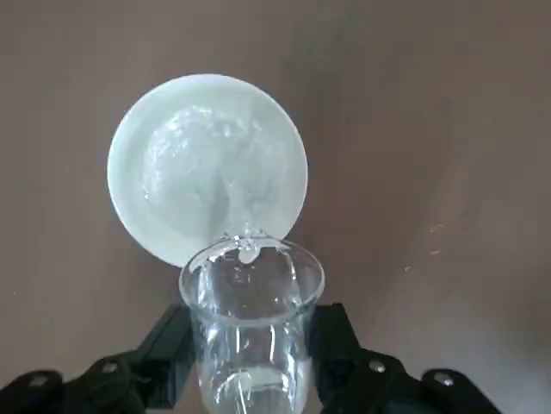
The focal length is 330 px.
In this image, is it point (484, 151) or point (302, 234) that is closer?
point (302, 234)

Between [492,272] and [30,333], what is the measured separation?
39.7cm

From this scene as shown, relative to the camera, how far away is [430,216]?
0.291 metres

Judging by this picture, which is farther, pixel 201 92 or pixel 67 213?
pixel 67 213

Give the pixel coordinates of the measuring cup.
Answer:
[251, 328]

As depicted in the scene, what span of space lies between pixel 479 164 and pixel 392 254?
111 mm

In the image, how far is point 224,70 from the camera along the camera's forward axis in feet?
0.756

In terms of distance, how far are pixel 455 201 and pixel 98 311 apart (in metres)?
0.307

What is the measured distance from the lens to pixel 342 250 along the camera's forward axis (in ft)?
0.917

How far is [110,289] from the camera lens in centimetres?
24.5

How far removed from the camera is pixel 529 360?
1.166 ft

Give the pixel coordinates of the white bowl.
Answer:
(207, 164)

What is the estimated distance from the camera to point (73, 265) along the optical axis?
0.775 feet

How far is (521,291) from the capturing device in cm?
33.3

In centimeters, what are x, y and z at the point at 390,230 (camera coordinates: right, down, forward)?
(9.6, 1.7, 28.6)

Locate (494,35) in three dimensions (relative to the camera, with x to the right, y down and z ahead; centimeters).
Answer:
(17.6, -14.2, 26.9)

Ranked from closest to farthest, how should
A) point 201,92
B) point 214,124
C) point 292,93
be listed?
point 201,92, point 214,124, point 292,93

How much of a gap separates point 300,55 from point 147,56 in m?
0.105

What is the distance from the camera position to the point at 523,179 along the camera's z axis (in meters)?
0.304
